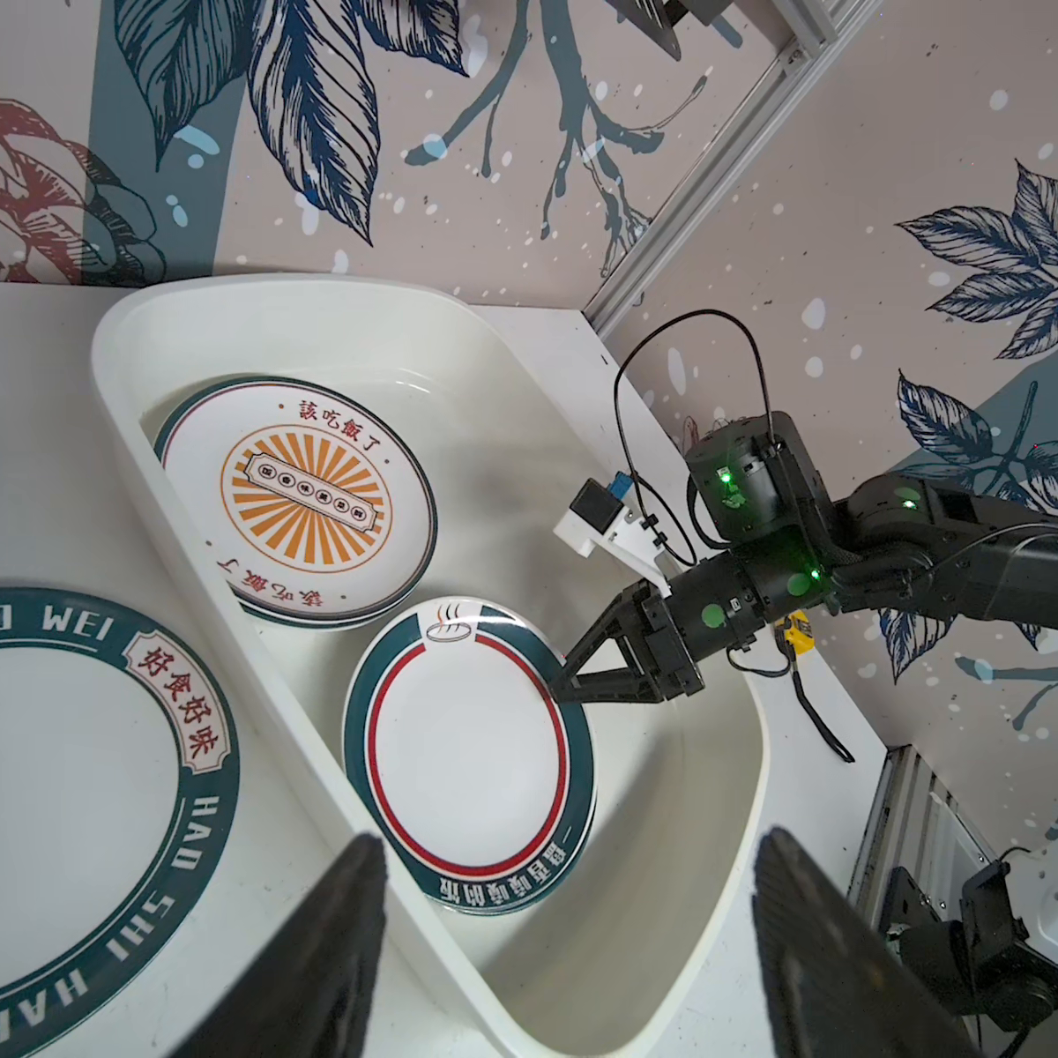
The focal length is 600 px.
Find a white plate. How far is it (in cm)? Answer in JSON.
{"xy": [304, 490], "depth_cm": 41.1}
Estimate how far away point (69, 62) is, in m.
0.33
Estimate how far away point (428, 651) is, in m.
0.41
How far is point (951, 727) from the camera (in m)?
0.77
